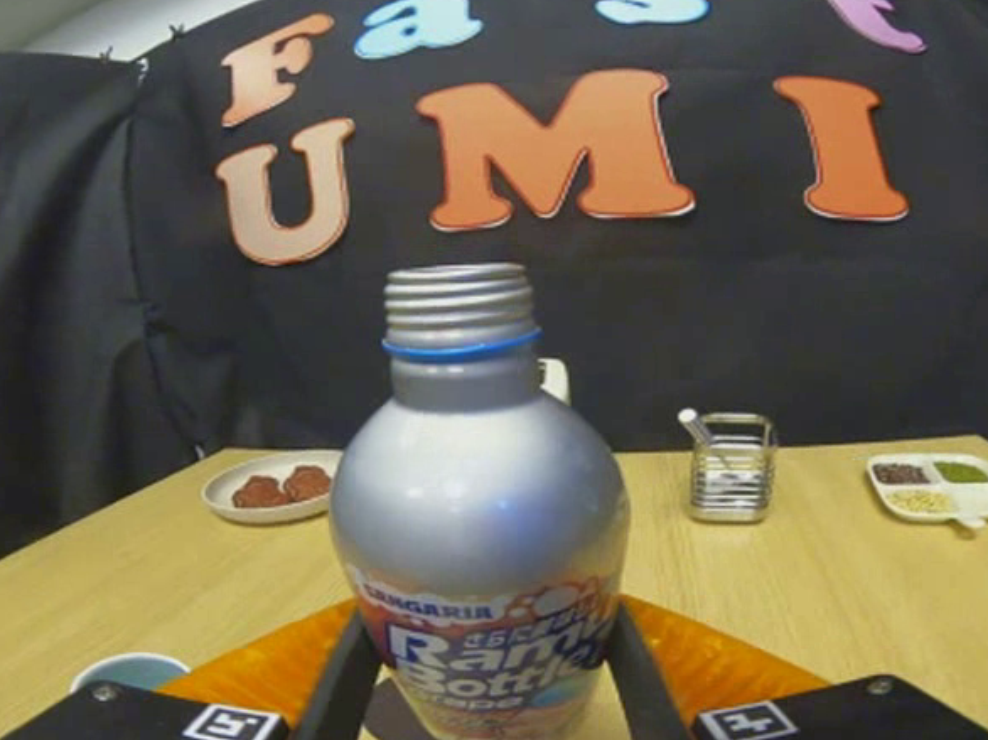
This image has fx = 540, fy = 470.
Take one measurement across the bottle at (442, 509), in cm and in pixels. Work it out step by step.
Physical size ≈ 6.1 cm
Opposite edges: (331, 509), (628, 509)
Size in pixels = 628 − 331 = 297 px
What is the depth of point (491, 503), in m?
0.10
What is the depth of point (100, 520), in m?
0.62
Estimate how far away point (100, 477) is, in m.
0.92
